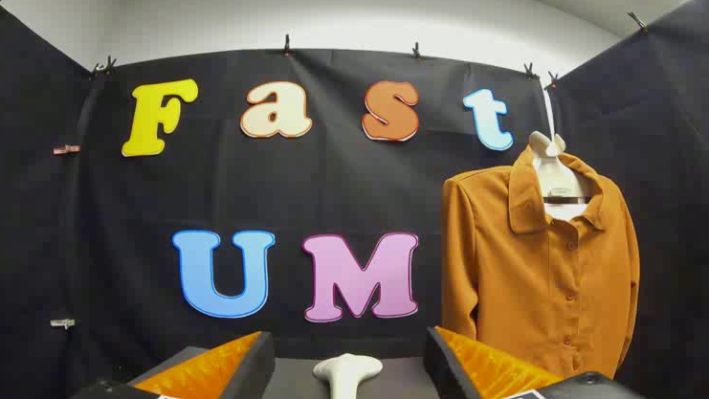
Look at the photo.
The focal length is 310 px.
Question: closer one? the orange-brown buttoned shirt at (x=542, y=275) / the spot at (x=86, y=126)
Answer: The orange-brown buttoned shirt at (x=542, y=275) sits closer.

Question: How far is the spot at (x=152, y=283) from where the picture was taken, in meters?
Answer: The depth is 0.823 meters.

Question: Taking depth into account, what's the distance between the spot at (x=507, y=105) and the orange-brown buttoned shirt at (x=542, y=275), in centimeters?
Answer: Roughly 101.6 centimeters.

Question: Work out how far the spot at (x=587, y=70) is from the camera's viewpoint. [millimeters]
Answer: It's 974 millimeters away.

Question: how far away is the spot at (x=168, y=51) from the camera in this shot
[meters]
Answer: Roughly 1.012 meters from the viewpoint.

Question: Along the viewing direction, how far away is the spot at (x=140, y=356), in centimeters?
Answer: 76.1 centimeters, roughly.

